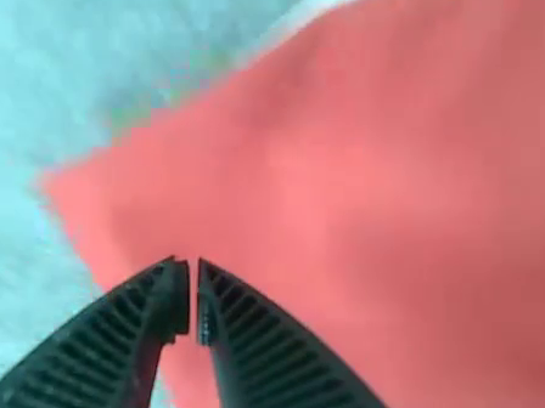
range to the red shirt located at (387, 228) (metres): 0.177
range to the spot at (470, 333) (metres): 0.180
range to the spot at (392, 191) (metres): 0.174
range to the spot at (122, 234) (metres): 0.189
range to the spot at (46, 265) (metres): 0.209
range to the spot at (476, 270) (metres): 0.175
